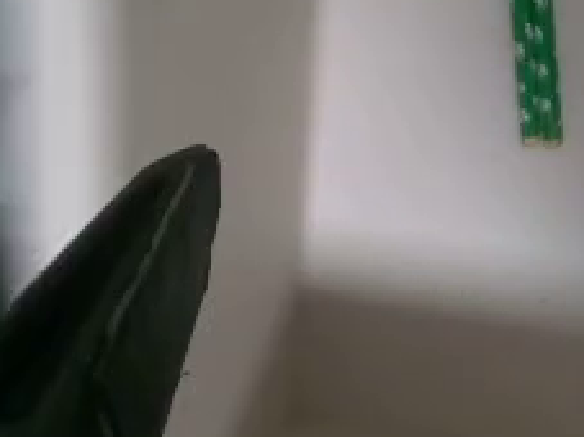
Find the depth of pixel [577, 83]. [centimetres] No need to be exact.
The camera is separated from pixel [577, 83] by 27 cm.
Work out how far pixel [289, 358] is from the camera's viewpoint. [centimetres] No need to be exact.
Relative to the camera, pixel [289, 358] sits at a depth of 32 cm.
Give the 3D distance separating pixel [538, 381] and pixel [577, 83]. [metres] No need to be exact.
The real-world distance between pixel [538, 381] and pixel [577, 83] is approximately 0.11 m.
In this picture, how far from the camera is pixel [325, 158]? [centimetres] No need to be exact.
Pixel [325, 158] has a depth from the camera of 31 cm.
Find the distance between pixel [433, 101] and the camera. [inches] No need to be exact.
From where the picture was taken, pixel [433, 101] is about 11 in away.
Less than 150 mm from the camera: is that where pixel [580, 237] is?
No.
